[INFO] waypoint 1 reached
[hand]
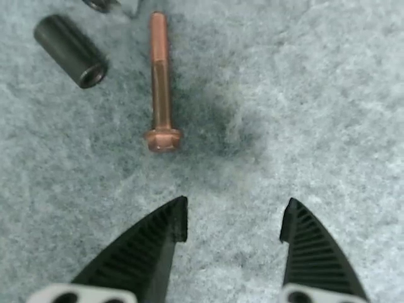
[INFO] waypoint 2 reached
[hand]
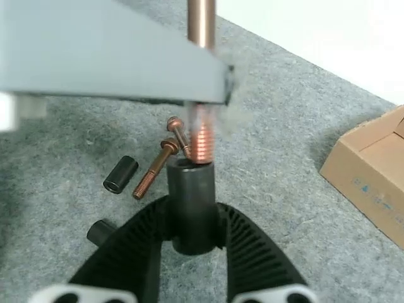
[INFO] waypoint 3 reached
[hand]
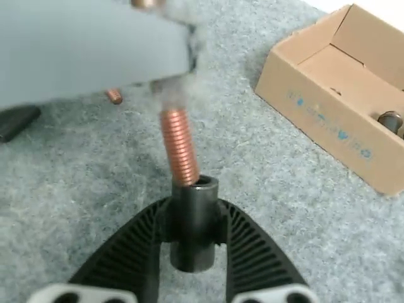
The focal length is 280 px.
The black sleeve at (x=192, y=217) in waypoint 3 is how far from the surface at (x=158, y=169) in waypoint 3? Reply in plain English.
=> My estimate is 4.5 inches.
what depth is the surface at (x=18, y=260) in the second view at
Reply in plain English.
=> Its depth is about 8.2 inches.
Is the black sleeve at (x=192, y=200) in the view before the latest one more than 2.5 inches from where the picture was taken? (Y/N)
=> Y
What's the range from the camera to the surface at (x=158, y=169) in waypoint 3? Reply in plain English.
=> The depth is 8.5 inches.
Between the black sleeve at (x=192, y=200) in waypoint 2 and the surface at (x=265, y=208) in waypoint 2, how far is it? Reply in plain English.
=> Just about 6.6 inches.
